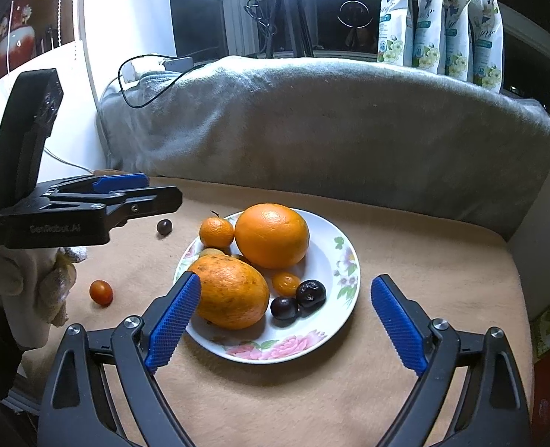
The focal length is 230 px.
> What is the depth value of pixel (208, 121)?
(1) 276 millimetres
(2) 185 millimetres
1
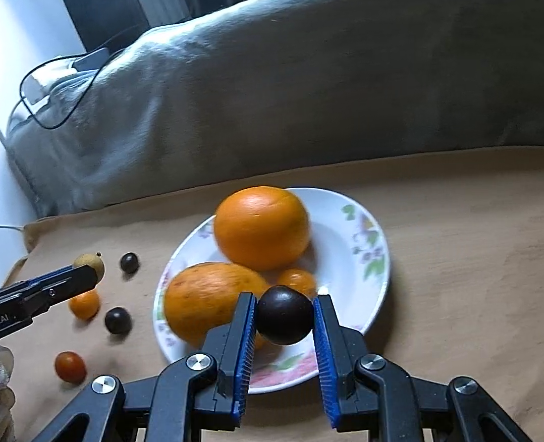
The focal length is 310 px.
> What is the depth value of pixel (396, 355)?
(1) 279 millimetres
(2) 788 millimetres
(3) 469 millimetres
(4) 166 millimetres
4
